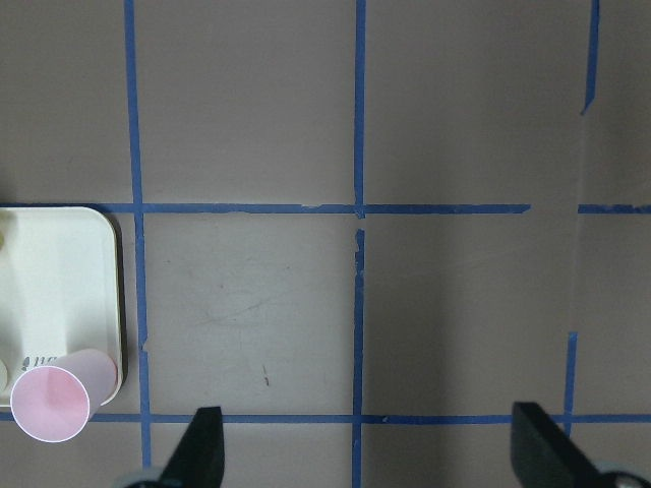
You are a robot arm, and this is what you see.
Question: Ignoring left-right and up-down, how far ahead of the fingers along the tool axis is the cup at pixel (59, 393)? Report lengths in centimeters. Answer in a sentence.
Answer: Only counting the approach direction, the cup at pixel (59, 393) is forward of the fingertip plane by 30.6 cm.

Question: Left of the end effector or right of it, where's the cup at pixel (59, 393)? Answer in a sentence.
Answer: The side of the gripper that the cup at pixel (59, 393) is on is the left.

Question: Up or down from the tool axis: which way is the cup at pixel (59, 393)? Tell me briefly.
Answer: It's down.

